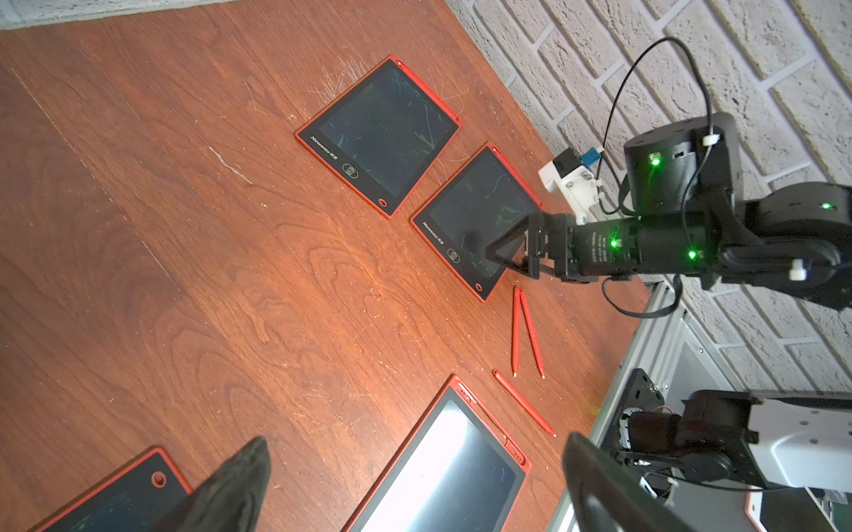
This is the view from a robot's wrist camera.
move needed by the fingertips to reach the writing tablet at x=451, y=481, gripper frame
I need it in millimeters. Reply in plain English. Looks like 32 mm to the right, 236 mm down and 125 mm forward.
remaining fingertip advance to the red stylus at x=498, y=375? I need it in millimeters. Tell me briefly. 214 mm in the pointing direction.
what's the side-to-side gap from the fingers to the red stylus at x=498, y=375
I need it in millimeters. Tell me briefly. 97 mm to the right, roughly.
